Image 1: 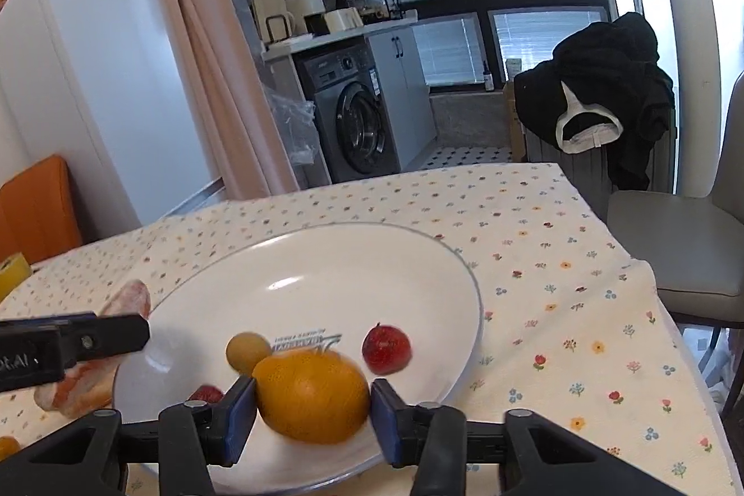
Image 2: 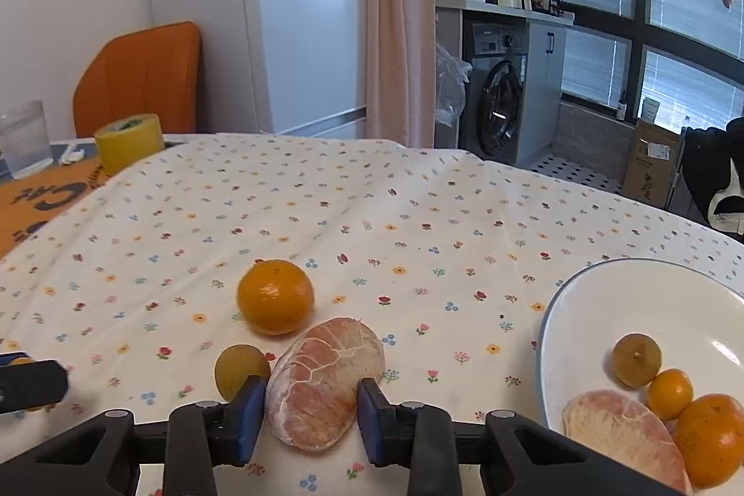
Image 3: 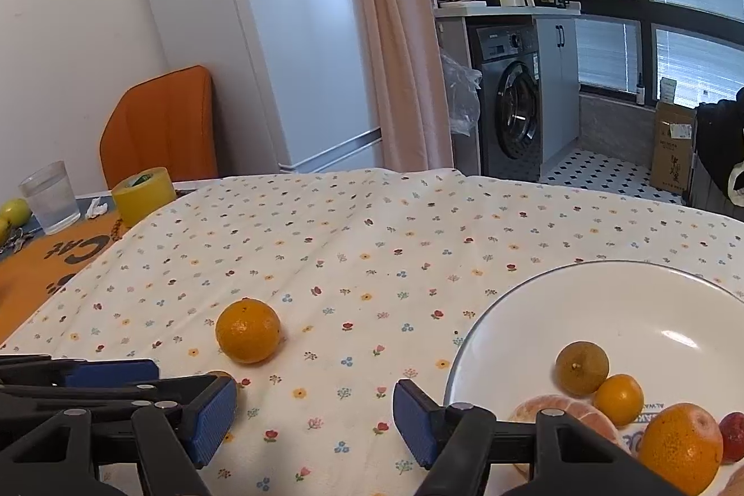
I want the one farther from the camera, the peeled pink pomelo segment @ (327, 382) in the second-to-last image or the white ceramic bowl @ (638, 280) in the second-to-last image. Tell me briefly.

My answer is the white ceramic bowl.

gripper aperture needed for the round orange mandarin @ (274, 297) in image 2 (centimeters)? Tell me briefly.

It's about 4.0 centimeters across.

